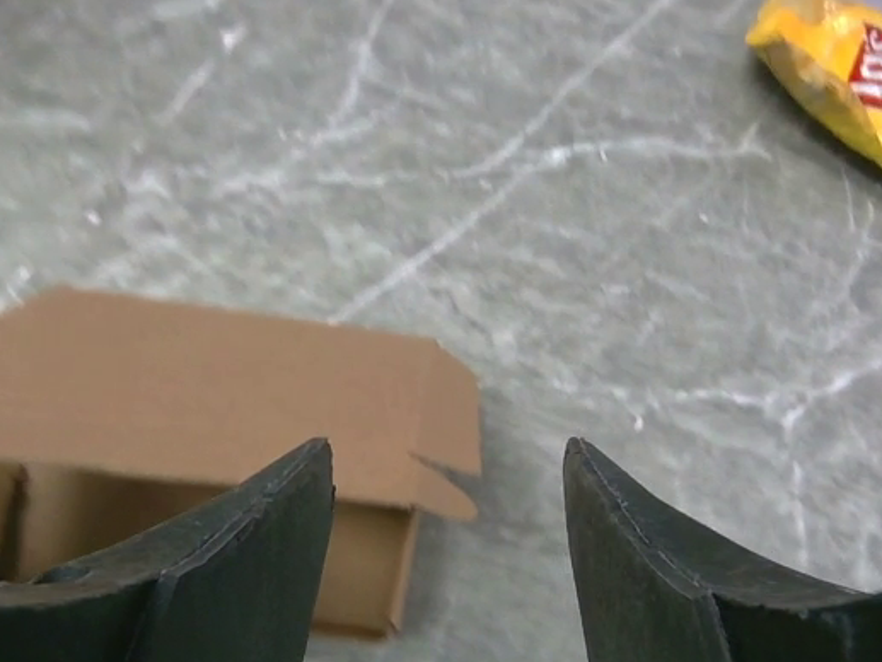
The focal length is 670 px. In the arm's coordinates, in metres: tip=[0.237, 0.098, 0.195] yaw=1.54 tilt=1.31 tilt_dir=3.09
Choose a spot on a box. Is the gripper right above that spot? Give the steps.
Box: pixel (84, 417)
Where the gripper would land: (430, 575)
Gap right in the picture ≈ -0.125 m
Gap up in the picture ≈ 0.037 m
Picture right, in the arm's axes = (cos(yaw), sin(yaw)) = (cos(1.54), sin(1.54)) = (0.031, 1.000)
Picture up, in the arm's axes = (-sin(yaw), cos(yaw)) = (-1.000, 0.031)
Move = gap right × picture right + gap up × picture up = -0.125 × (0.031, 1.000) + 0.037 × (-1.000, 0.031) = (-0.041, -0.124) m
Target = tip + move = (0.237, 0.098) + (-0.041, -0.124) = (0.196, -0.026) m
Distance to move = √((-0.041)² + (-0.124)²) = 0.131 m
Lined up (within 0.02 m)? 0.131 ≥ 0.02, so no
